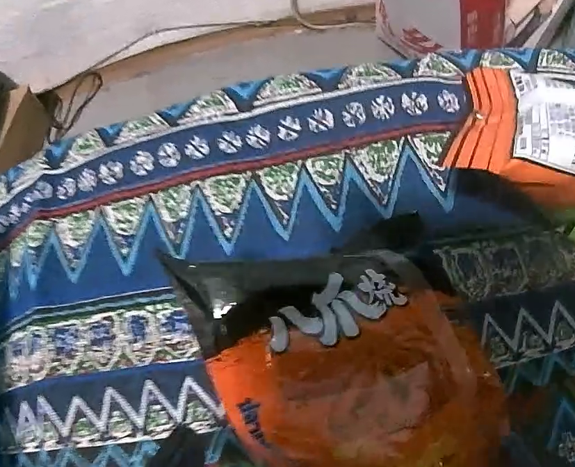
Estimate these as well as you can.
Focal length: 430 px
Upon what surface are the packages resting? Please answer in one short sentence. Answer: They are resting on a patterned cloth with zigzag designs.
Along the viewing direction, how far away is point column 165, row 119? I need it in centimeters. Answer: 19.5
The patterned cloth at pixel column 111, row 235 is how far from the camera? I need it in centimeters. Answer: 18.7
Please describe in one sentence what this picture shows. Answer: The picture shows a black and orange package with large pale Chinese characters lying on a patterned blue cloth, with part of another orange package bearing a white label at the right and a pale wall and cables in the background.
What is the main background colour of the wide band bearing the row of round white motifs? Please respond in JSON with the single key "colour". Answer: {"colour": "blue"}
